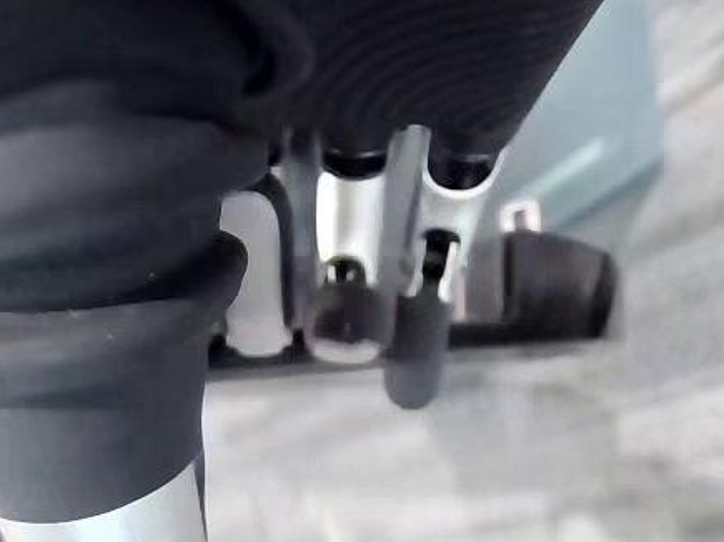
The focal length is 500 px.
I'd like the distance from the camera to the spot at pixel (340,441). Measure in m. Its depth is about 0.756 m.
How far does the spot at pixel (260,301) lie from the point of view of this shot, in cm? It's roughly 10.1 cm from the lens.
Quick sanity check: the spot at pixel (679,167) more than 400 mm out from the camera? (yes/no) yes
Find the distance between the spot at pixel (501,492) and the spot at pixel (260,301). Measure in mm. That's roughly 616 mm.
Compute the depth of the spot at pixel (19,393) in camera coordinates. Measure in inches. 1.8 in or so.
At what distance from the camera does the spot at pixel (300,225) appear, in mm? Maybe 99 mm.
